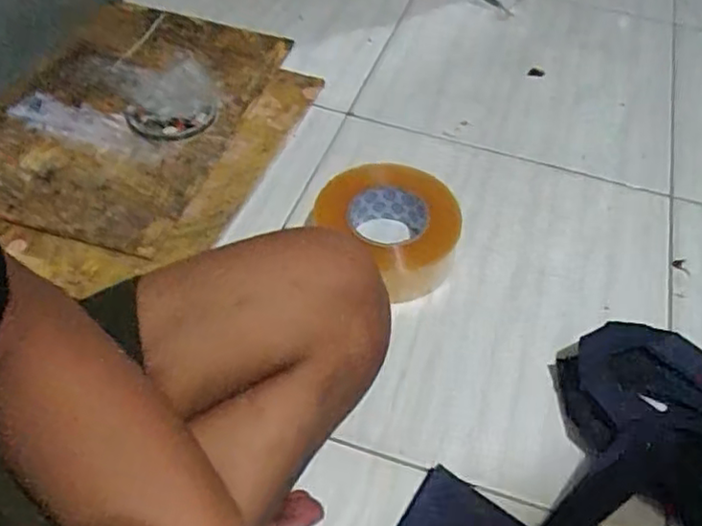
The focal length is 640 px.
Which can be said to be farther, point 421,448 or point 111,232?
point 111,232

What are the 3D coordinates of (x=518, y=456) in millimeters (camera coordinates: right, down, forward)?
(139, 160, 536)

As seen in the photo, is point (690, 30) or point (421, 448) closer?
point (421, 448)

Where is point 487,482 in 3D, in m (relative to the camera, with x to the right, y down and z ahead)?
(0.110, 0.176, 0.522)

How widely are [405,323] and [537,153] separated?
32.6cm

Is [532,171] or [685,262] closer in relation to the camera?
[685,262]

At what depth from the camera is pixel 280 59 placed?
2.827 feet

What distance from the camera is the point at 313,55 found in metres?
0.943

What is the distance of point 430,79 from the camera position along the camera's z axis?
0.881 metres

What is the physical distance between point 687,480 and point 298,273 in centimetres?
36.9

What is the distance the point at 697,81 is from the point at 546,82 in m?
0.233

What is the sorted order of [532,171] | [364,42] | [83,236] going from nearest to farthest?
[83,236] → [532,171] → [364,42]

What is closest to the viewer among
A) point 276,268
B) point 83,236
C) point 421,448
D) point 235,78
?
point 276,268

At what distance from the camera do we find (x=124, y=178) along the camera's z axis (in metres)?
0.709

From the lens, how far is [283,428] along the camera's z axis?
0.397m

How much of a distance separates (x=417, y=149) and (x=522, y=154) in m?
0.140

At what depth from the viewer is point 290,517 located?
0.455 metres

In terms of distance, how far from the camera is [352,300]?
0.420 metres

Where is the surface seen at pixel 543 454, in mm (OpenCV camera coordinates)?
(160, 159, 535)

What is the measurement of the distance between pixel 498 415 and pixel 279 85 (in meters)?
0.500

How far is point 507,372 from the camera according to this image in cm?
59.0

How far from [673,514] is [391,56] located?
0.675 m

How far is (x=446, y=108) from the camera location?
82.6 cm
